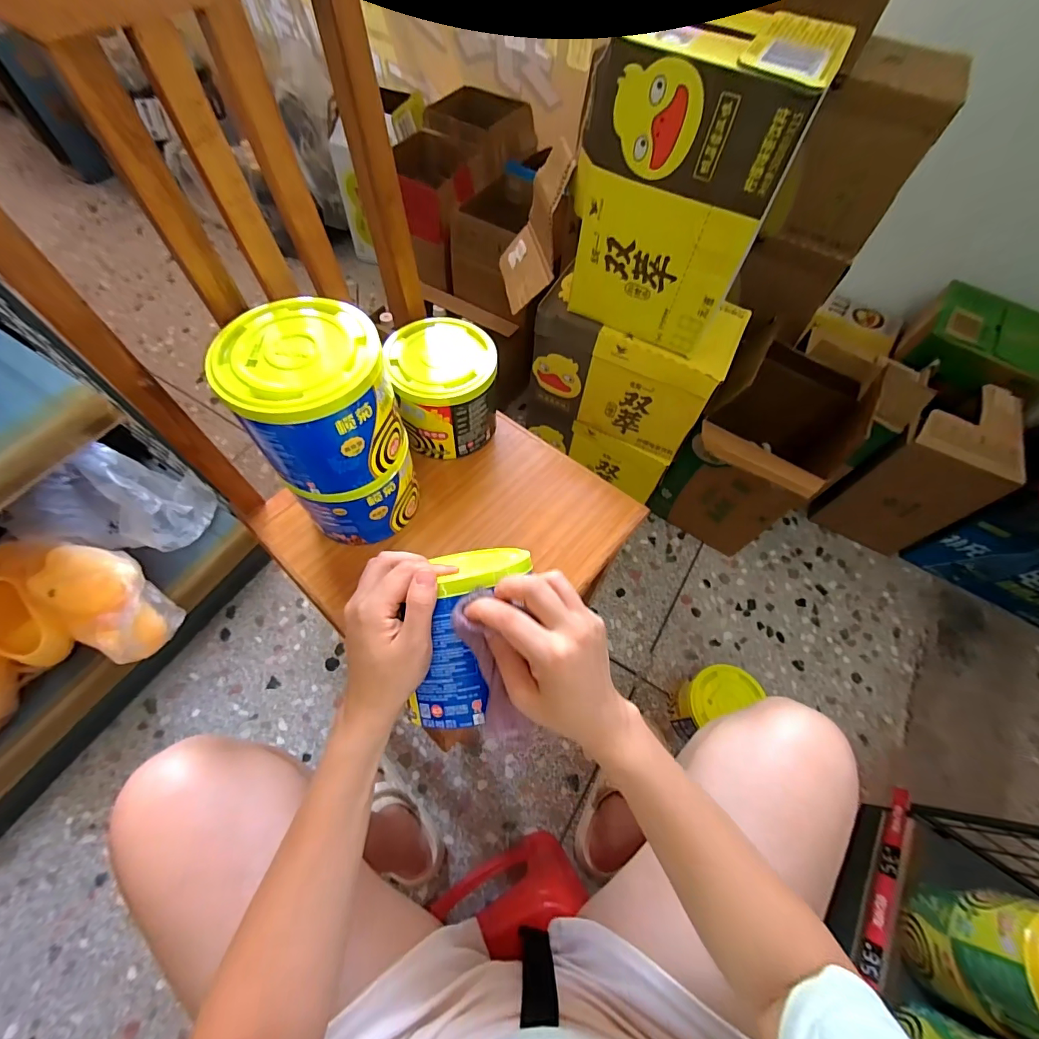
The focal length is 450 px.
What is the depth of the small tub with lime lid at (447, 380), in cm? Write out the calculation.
Opposite edges: (442, 317), (442, 460)
True size ≈ 18.5 cm
Size in pixels = 460 - 317 = 143 px
Depth = focal length * true size / size in pixels = 450 * 18.5 / 143 = 58.2 cm
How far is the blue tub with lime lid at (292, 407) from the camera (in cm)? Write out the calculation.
Opposite edges: (209, 387), (392, 388)
True size ≈ 17.0 cm
Size in pixels = sqrt((392 - 209)^2 + (388 - 387)^2) = 183 px
Depth = focal length * true size / size in pixels = 450 * 17.0 / 183 = 41.8 cm
